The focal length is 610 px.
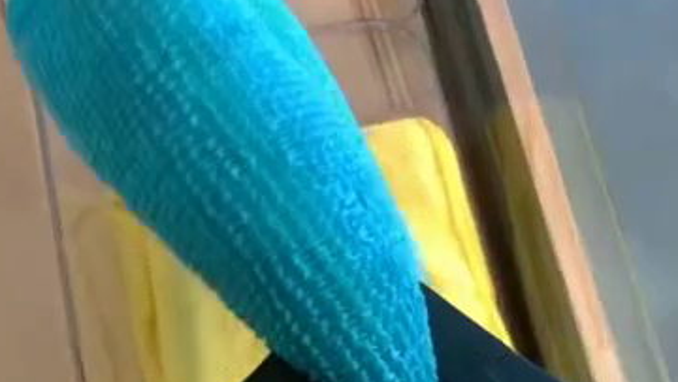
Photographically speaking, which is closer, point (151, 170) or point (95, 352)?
point (151, 170)

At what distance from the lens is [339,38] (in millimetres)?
286

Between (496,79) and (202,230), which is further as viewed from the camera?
(496,79)

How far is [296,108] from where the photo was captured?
2.96 inches

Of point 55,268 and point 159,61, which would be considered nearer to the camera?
point 159,61

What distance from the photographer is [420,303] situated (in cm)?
7.5

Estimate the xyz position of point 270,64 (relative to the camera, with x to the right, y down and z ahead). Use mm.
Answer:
(-9, -16, 76)

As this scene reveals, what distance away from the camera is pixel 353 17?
28.9 cm

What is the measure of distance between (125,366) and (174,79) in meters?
0.202

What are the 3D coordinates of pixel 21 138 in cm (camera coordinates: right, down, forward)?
(-13.5, -2.2, 25.2)

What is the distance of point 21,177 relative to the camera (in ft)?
0.817

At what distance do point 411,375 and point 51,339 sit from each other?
215mm

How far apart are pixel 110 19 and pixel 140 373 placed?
20.1 cm

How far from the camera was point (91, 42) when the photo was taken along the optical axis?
0.075 metres

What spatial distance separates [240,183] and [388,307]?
2.2 centimetres

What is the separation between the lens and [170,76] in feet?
0.236

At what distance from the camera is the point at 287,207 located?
71mm

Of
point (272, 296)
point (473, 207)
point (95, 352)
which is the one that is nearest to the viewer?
point (272, 296)

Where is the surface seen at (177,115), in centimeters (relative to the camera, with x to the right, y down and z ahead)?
(-1.9, -0.9, 7.2)

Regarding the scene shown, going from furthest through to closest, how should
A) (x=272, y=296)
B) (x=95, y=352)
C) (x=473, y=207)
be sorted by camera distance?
(x=473, y=207)
(x=95, y=352)
(x=272, y=296)

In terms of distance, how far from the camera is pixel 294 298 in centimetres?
7.0

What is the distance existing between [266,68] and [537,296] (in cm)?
22.1

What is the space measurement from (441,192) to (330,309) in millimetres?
189
